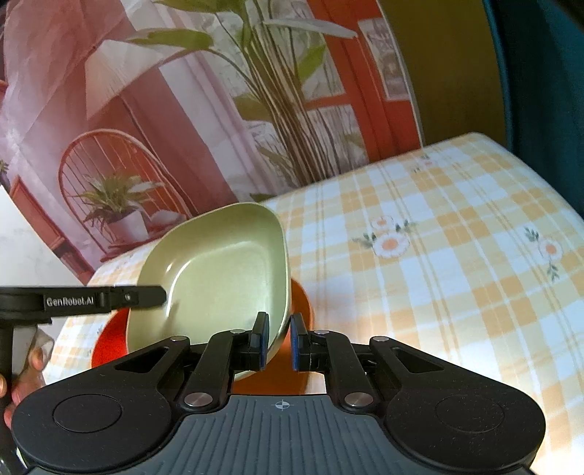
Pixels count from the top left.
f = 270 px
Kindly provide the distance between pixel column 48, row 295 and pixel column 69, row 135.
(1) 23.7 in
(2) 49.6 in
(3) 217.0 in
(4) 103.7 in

1

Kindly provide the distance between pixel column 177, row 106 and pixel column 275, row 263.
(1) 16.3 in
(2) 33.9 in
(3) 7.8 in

1

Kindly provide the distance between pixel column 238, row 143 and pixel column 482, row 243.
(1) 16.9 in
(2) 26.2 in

1

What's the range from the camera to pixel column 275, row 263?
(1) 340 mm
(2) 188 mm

2

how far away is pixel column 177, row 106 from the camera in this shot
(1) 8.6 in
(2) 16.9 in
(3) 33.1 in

2

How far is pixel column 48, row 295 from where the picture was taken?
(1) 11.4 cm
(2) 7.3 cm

1

